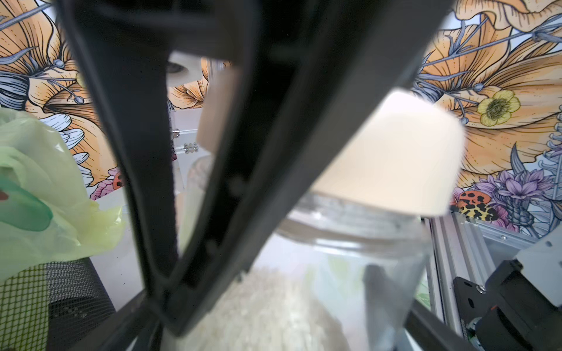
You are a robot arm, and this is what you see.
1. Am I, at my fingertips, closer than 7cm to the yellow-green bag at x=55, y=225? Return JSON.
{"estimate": false}
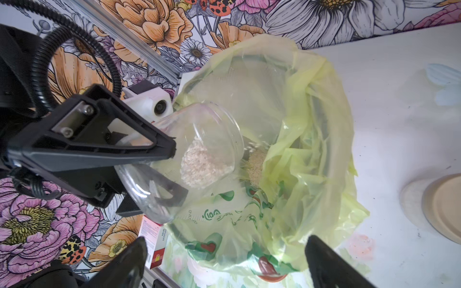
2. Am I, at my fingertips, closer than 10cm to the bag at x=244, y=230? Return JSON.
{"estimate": true}
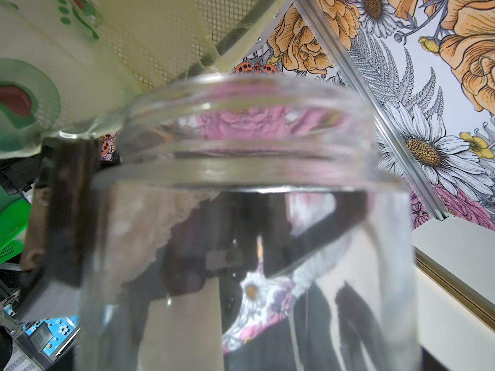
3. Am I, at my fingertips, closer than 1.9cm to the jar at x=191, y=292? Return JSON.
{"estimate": false}
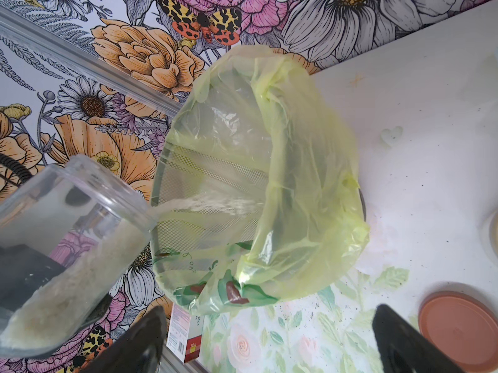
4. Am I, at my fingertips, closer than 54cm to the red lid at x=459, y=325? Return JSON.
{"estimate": true}
